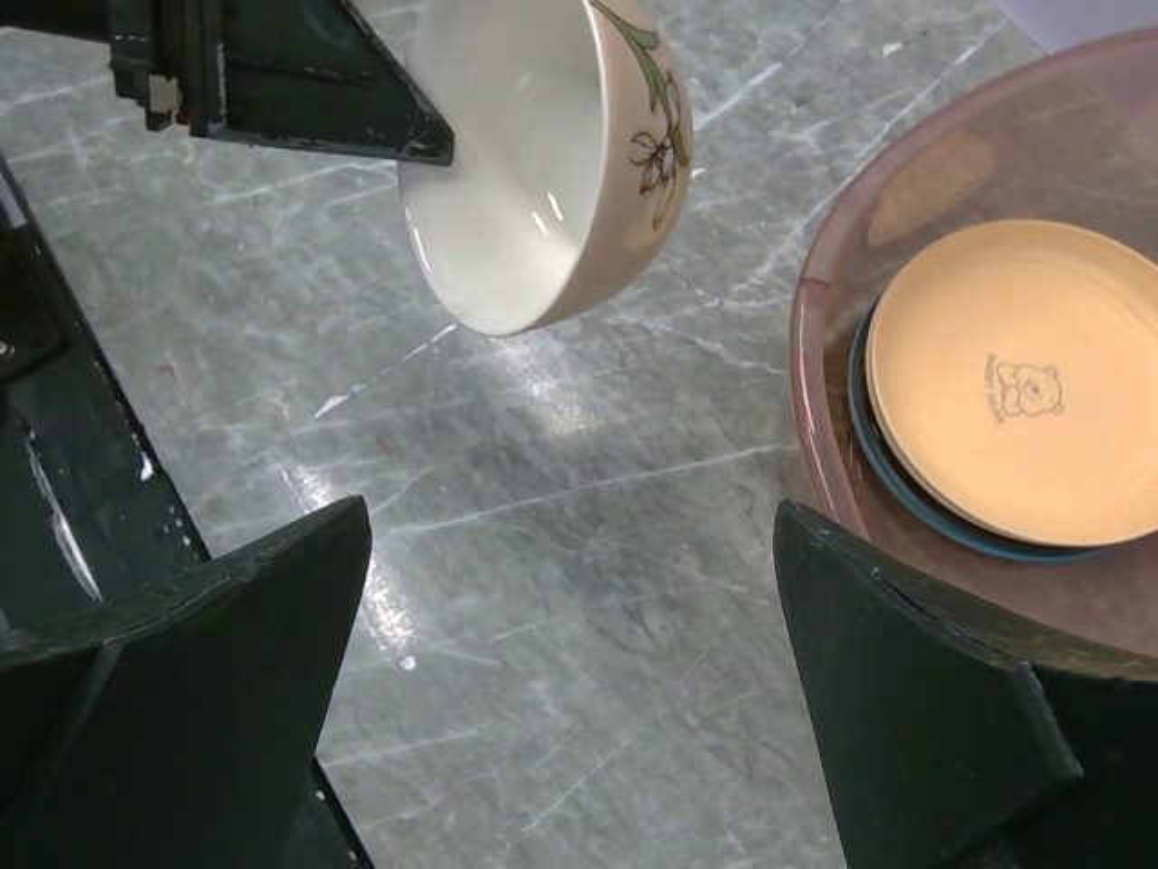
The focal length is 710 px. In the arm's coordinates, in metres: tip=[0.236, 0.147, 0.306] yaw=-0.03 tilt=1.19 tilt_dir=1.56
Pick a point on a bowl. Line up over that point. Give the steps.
Bowl: pixel (561, 95)
Spot straight below the gripper: (609, 613)
Gap right in the image ≈ -0.009 m
Gap up in the image ≈ 0.155 m
Image right, in the arm's axes = (cos(yaw), sin(yaw)) = (cos(-0.03), sin(-0.03)) = (1.000, -0.030)
Image up, in the arm's axes = (-sin(yaw), cos(yaw)) = (0.030, 1.000)
Move = gap right * image right + gap up * image up = -0.009 * (1.000, -0.030) + 0.155 * (0.030, 1.000) = (-0.004, 0.155) m
Target = tip + move = (0.236, 0.147) + (-0.004, 0.155) = (0.232, 0.302) m
Distance to move = sqrt((-0.004)^2 + 0.155^2) = 0.155 m
Already lined up (within 0.02 m)? 0.155 >= 0.02, so no
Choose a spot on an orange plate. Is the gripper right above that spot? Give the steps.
Orange plate: pixel (1015, 334)
Spot straight below the gripper: (609, 613)
Gap right in the image ≈ 0.250 m
Gap up in the image ≈ 0.163 m
Image right, in the arm's axes = (cos(yaw), sin(yaw)) = (cos(-0.03), sin(-0.03)) = (1.000, -0.030)
Image up, in the arm's axes = (-sin(yaw), cos(yaw)) = (0.030, 1.000)
Move = gap right * image right + gap up * image up = 0.250 * (1.000, -0.030) + 0.163 * (0.030, 1.000) = (0.255, 0.155) m
Target = tip + move = (0.236, 0.147) + (0.255, 0.155) = (0.491, 0.302) m
Distance to move = sqrt(0.255^2 + 0.155^2) = 0.298 m
Lined up (within 0.02 m)? 0.298 >= 0.02, so no
